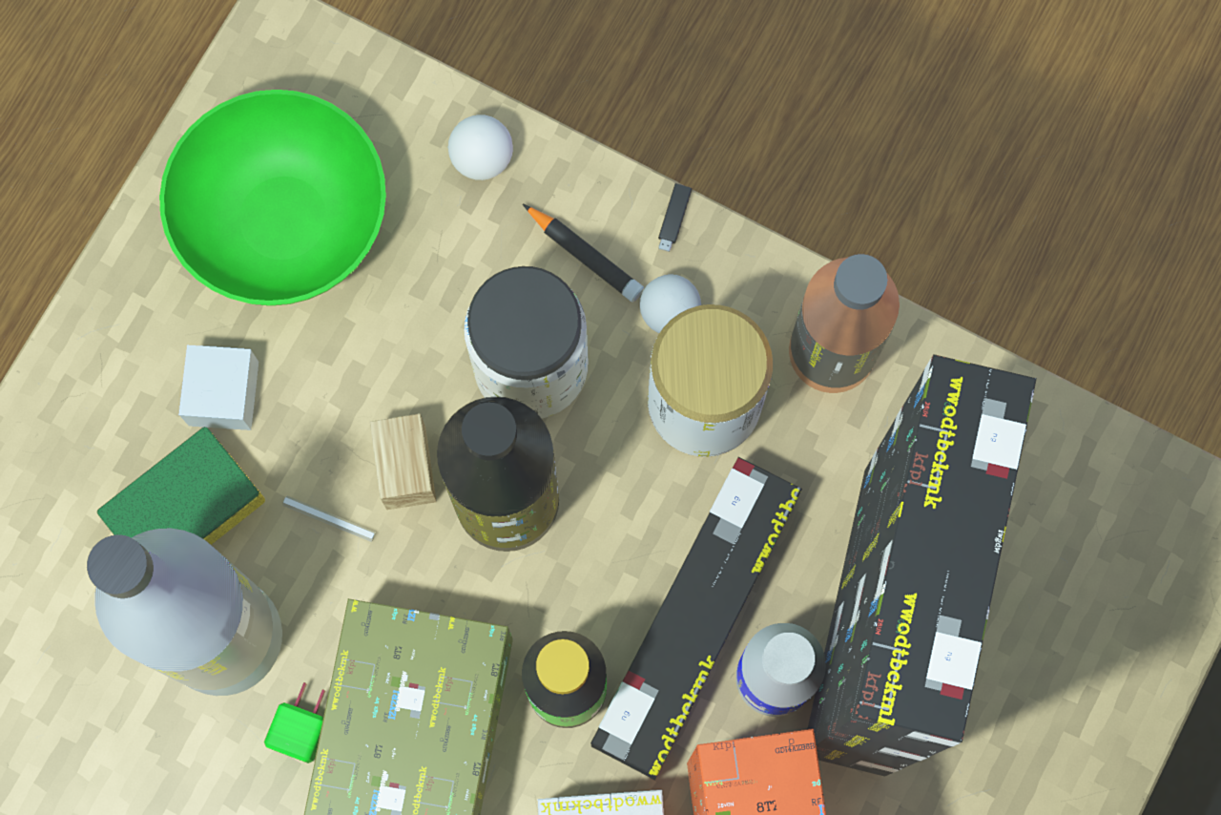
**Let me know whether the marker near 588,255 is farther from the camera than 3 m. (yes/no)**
no

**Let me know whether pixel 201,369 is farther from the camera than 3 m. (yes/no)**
no

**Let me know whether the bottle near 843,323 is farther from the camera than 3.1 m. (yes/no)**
no

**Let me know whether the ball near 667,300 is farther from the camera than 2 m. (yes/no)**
no

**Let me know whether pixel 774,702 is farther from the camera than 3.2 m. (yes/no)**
no

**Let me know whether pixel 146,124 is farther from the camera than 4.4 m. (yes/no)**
no

